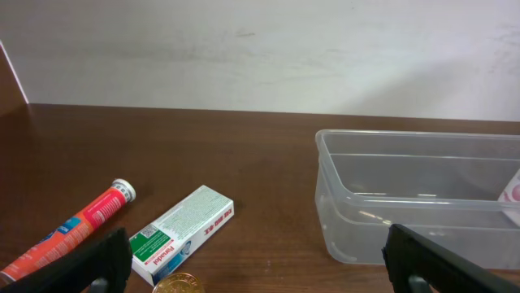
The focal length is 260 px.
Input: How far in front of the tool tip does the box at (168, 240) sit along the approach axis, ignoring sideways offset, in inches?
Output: 5.0 inches.
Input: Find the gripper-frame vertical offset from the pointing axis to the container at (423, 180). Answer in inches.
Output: Down by 5.1 inches.
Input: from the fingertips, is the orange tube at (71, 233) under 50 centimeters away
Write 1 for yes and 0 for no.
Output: 1
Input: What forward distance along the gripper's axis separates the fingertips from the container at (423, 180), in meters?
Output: 0.236 meters.
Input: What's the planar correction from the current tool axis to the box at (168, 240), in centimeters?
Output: Left by 9.4 centimeters / down by 13.1 centimeters.
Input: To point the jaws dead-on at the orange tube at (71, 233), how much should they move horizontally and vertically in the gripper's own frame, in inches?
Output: Left by 7.9 inches / down by 5.1 inches.
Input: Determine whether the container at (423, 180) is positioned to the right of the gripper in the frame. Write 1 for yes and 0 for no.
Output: 1
